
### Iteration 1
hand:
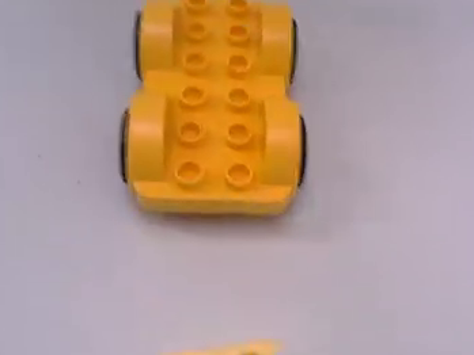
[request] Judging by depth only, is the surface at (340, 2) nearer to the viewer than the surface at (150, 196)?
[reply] No
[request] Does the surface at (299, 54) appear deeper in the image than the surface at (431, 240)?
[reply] Yes

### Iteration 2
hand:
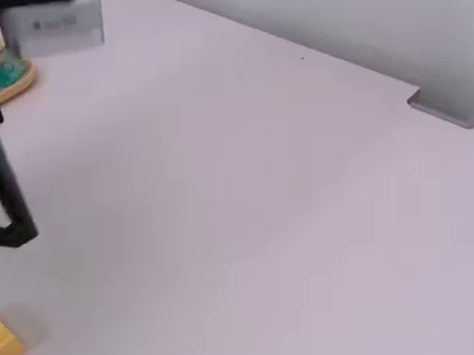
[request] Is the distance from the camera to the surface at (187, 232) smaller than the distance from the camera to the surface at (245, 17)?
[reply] Yes
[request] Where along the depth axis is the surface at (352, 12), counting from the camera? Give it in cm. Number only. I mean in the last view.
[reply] 53.8
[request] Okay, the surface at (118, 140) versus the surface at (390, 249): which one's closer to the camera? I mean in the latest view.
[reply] surface at (390, 249)

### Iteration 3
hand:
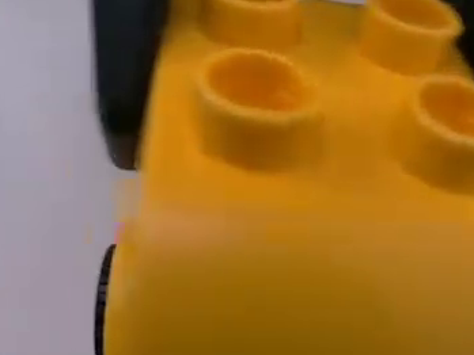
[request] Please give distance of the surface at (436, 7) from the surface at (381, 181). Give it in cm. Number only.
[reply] 2.7

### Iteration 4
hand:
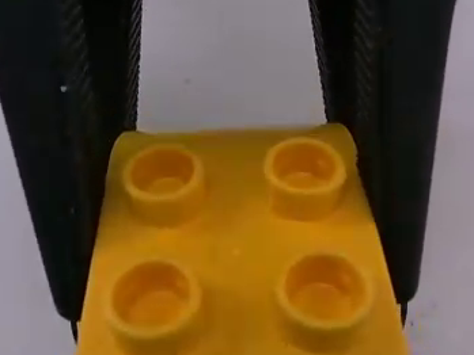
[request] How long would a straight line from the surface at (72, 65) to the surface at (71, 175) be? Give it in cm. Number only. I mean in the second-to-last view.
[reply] 5.2
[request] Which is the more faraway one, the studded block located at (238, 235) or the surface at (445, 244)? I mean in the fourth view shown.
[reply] surface at (445, 244)
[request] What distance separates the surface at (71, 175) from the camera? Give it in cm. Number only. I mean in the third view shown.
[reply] 14.7
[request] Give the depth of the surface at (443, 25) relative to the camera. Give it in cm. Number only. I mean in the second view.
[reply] 47.5
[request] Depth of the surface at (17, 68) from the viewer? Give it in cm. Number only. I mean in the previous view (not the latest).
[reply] 17.9
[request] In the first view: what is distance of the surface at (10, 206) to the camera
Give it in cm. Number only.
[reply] 18.6
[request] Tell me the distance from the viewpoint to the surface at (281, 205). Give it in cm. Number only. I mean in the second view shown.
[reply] 41.1
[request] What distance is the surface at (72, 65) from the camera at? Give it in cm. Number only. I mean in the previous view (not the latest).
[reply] 18.2
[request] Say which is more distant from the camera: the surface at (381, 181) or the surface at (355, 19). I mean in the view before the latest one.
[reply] surface at (355, 19)
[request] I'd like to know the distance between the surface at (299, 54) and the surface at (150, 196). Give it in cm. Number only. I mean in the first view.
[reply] 10.3
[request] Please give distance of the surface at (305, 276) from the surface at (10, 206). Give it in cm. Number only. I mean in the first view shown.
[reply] 10.5
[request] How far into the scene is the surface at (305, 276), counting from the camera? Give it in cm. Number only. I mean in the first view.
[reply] 17.9
